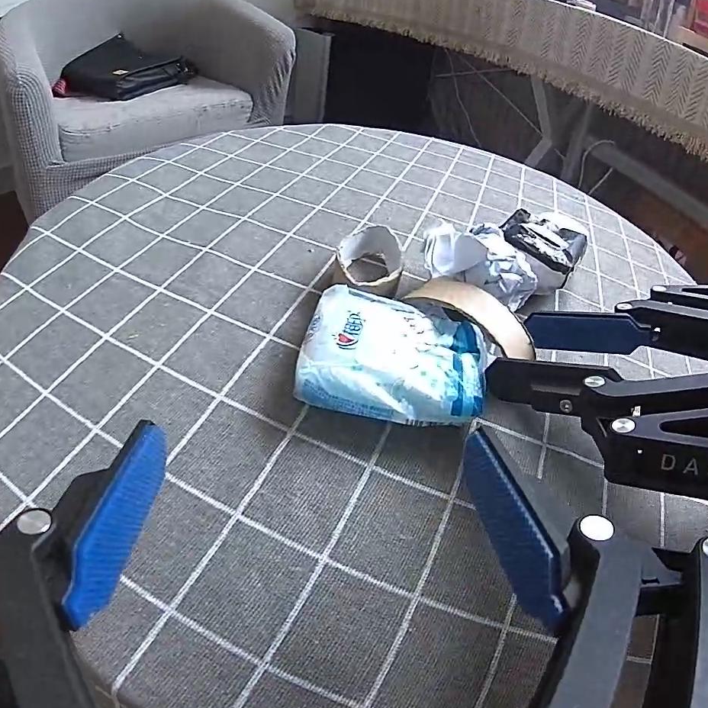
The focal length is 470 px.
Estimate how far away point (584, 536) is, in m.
0.07
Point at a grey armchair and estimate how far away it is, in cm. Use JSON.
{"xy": [62, 143], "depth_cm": 84.6}
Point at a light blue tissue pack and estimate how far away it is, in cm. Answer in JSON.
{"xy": [381, 359], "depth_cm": 17.1}
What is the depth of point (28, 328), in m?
0.20
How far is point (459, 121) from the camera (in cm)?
160.0
